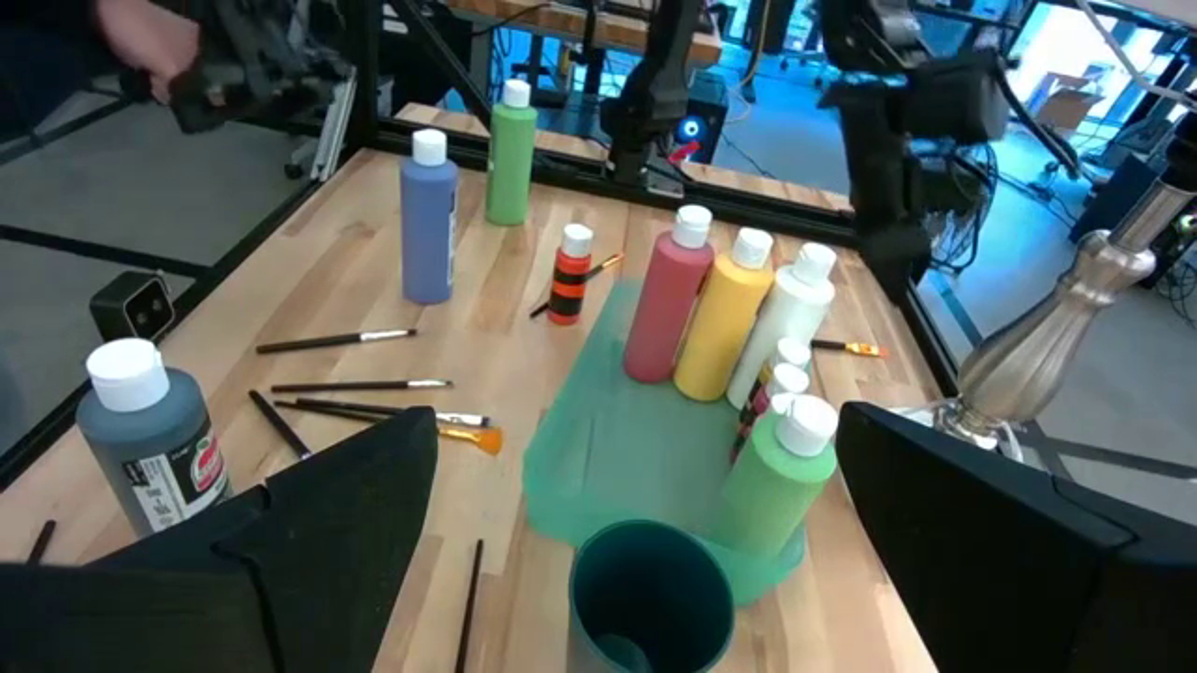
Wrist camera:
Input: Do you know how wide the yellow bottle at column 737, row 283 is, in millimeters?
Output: It measures about 45 millimeters.
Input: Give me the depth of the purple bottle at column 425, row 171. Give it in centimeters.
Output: Close to 51.1 centimeters.
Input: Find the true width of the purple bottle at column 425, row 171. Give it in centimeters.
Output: roughly 4.5 centimeters
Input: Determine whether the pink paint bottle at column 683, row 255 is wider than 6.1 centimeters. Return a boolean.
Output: false
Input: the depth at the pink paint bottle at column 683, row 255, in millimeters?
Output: Somewhere near 476 millimeters.
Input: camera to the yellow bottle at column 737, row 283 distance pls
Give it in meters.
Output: I'd say 0.472 meters.
